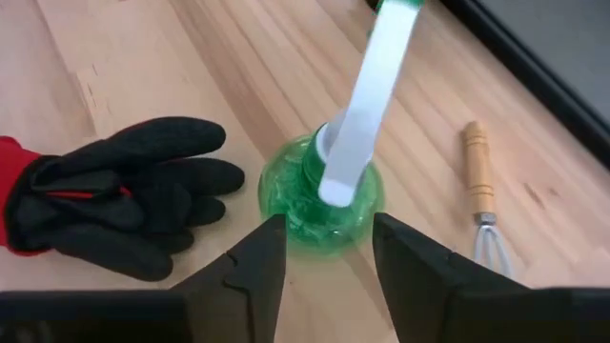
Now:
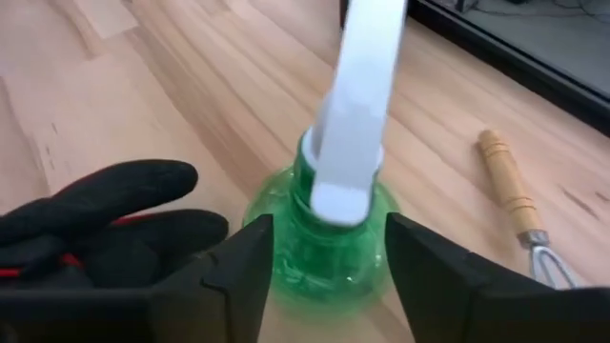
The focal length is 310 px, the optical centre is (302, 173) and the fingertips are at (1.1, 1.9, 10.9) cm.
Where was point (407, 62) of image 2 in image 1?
[419, 44]
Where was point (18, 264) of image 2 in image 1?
[89, 189]
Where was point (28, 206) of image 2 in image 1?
[90, 144]
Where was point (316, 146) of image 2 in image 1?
[328, 146]
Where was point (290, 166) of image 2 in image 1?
[303, 139]
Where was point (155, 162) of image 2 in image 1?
[191, 120]
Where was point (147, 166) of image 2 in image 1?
[184, 122]
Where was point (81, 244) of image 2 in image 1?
[131, 178]
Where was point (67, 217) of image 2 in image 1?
[122, 158]
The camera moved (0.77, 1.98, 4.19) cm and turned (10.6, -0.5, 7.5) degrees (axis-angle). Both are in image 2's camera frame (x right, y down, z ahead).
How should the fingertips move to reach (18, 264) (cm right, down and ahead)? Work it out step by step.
Same point in image 1: (89, 189)
Lens distortion: small
Corrected for the turn = (89, 189) rotated by (-10.6, 0.5, -7.5) degrees = (93, 276)
Disparity in x = 93 - 18 = 75 px
Pixels from centre = 93 - 302 = -209 px
Depth = (focal length * move right - pixels from centre * move ahead) / disparity = (310 * 0.77 - (-209) * 4.19) / 75 = (238.7 - (-875.71)) / 75 = 1114.41 / 75 = 14.9 cm
Right of the camera ~ -13.8 cm
Down from the camera ~ 4.4 cm
From the fingertips = (right, down, depth) - fingertips = (-13.8, 4.4, 14.9) - (1.1, 1.9, 10.9) = (-14.9, 2.5, 4.0) cm
Between the fingers? no
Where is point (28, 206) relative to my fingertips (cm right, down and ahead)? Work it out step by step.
Same point in image 1: (90, 144)
Lens distortion: small
Corrected for the turn = (90, 144) rotated by (-10.6, 0.5, -7.5) degrees = (94, 229)
Disparity in x = 94 - 28 = 66 px
Pixels from centre = 94 - 302 = -208 px
Depth = (focal length * move right - pixels from centre * move ahead) / disparity = (310 * 0.77 - (-208) * 4.19) / 66 = (238.7 - (-871.52)) / 66 = 1110.22 / 66 = 16.8 cm
Right of the camera ~ -15.0 cm
Down from the camera ~ 1.8 cm
From the fingertips = (right, down, depth) - fingertips = (-15.0, 1.8, 16.8) - (1.1, 1.9, 10.9) = (-16.1, -0.1, 5.9) cm
Between the fingers? no
